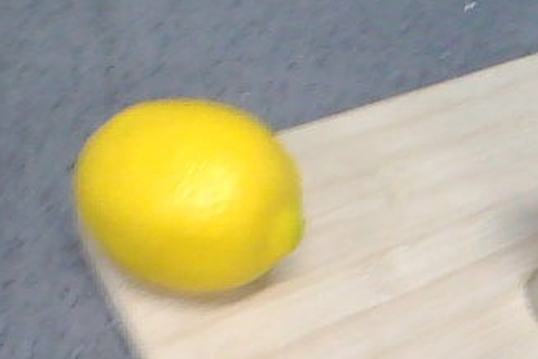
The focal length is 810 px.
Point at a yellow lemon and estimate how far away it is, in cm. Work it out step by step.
Pixel: (186, 184)
Opposite edges: (76, 196), (300, 196)
Apparent size = 300 - 76 = 224 px
Real size ~ 7.8 cm
Depth = focal length * real size / apparent size = 810 * 7.8 / 224 = 28.2 cm
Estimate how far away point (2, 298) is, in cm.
32.1
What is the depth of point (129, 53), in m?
0.420
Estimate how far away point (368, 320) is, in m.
0.317
